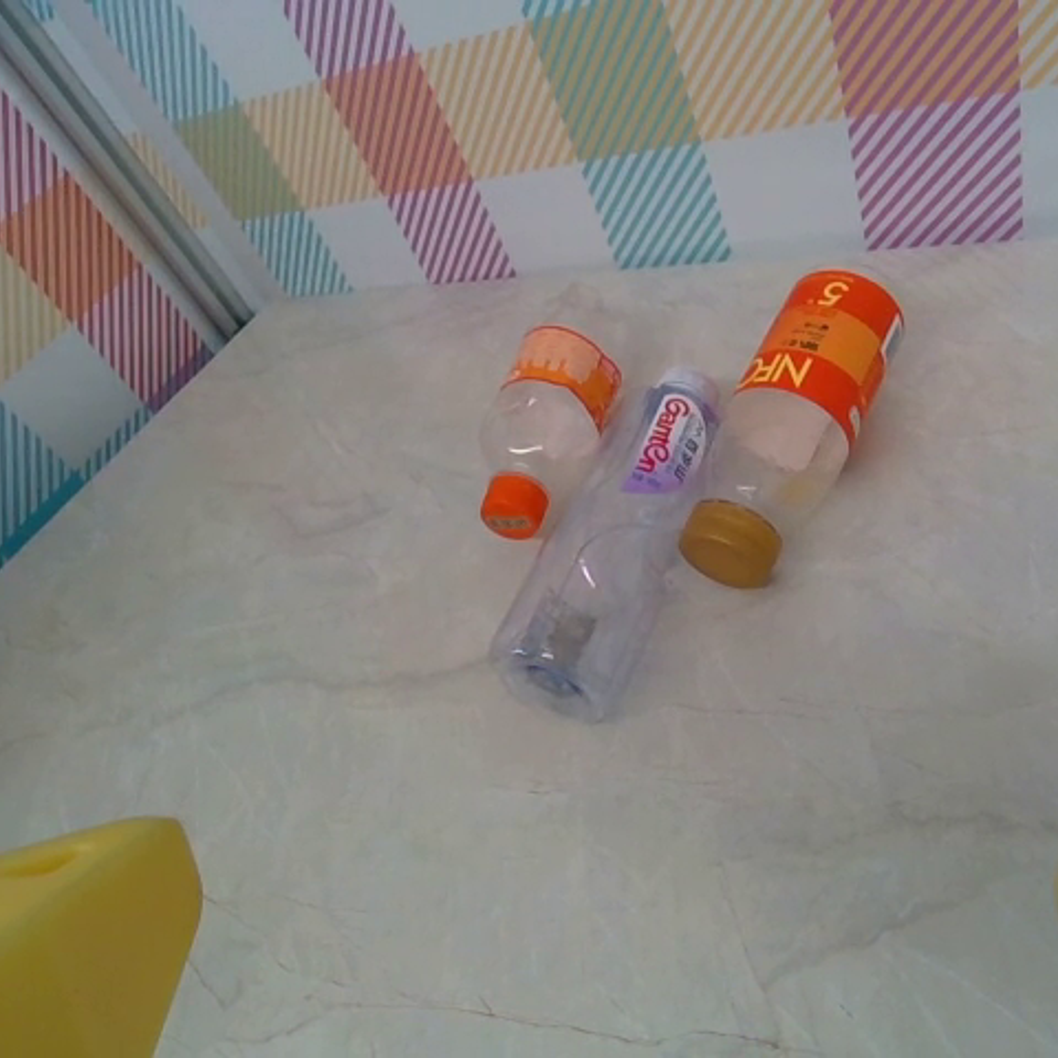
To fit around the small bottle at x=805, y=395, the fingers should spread 6 cm.
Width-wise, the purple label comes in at 3 cm.
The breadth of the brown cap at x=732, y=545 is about 4 cm.
